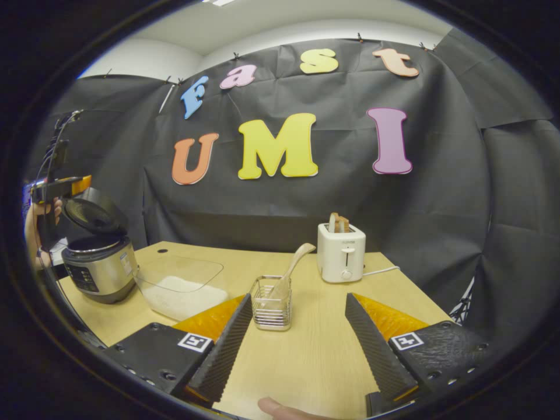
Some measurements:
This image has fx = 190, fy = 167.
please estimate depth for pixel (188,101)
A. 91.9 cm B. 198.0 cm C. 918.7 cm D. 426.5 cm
A. 91.9 cm

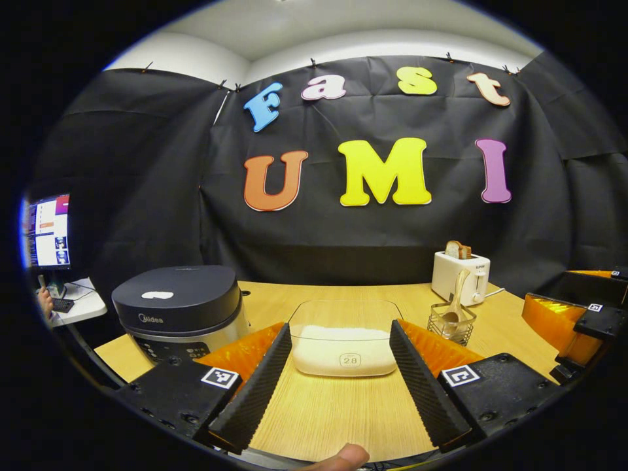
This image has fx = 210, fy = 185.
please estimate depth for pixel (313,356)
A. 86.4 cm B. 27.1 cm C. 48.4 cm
B. 27.1 cm

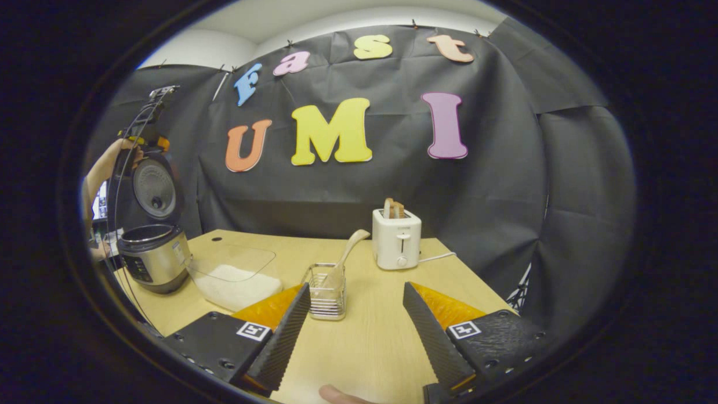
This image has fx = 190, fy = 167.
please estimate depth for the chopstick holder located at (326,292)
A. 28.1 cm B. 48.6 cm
A. 28.1 cm

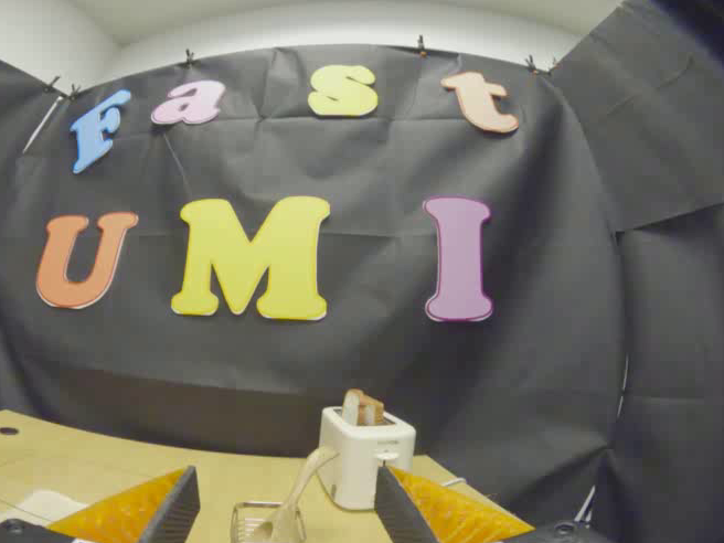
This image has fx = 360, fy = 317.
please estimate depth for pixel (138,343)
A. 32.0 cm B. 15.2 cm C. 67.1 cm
C. 67.1 cm

